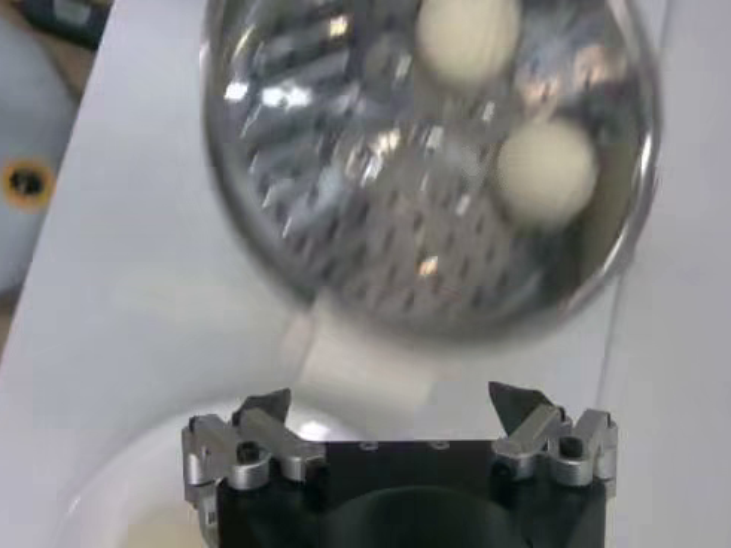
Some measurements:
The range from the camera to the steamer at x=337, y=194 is 339mm.
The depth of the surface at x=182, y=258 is 446mm.
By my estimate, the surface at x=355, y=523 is 128mm from the camera.
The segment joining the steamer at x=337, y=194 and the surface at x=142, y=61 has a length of 256mm.
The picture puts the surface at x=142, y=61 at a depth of 450mm.
